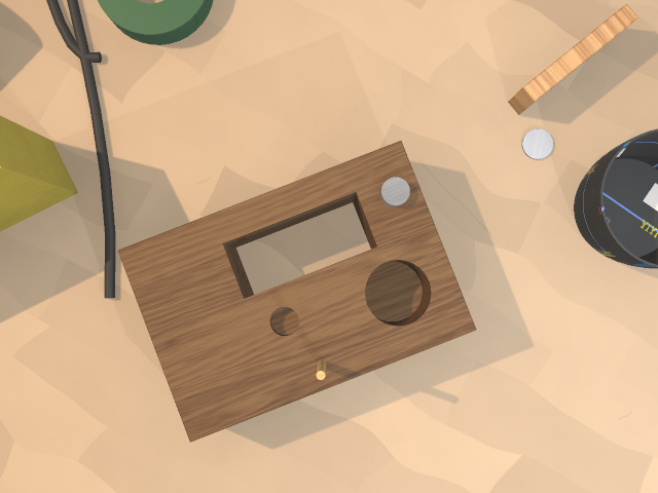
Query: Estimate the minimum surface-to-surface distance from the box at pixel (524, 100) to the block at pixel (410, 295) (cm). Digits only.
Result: 8
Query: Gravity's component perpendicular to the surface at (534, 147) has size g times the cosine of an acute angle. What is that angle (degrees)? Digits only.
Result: 0
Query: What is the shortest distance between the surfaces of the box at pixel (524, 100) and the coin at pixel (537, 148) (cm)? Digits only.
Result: 1
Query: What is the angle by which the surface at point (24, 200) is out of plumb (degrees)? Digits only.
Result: 0
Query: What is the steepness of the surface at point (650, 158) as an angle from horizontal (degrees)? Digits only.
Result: 77
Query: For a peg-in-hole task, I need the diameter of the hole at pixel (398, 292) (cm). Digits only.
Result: 4
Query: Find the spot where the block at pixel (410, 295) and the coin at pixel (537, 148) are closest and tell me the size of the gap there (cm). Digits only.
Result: 8
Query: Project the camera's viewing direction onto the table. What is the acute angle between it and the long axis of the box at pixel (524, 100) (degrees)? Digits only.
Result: 53
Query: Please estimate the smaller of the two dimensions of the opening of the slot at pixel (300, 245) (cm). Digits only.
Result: 3
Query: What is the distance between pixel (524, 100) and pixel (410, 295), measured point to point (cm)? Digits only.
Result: 13
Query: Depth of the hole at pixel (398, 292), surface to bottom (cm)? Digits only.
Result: 4
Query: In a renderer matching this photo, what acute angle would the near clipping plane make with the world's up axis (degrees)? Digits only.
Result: 88
